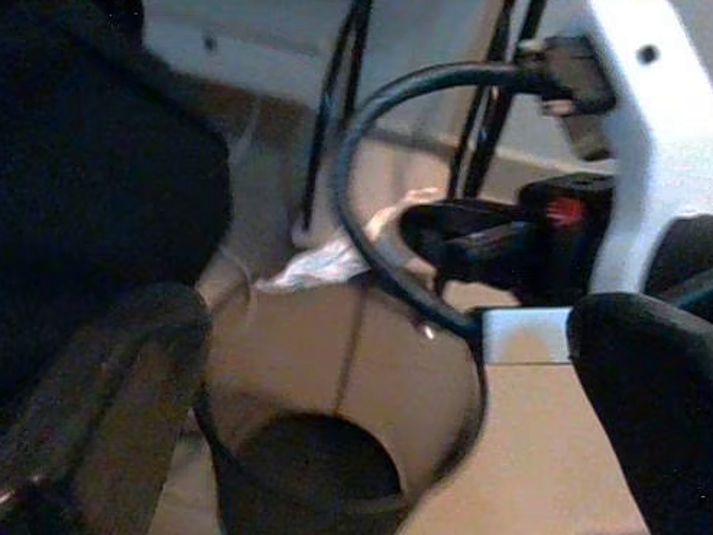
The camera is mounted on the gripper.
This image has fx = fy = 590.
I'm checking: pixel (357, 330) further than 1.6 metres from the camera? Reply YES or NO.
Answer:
NO
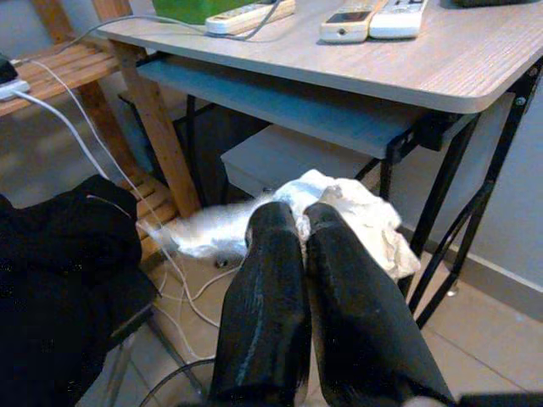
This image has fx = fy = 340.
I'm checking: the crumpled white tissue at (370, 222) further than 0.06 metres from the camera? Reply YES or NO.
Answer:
YES
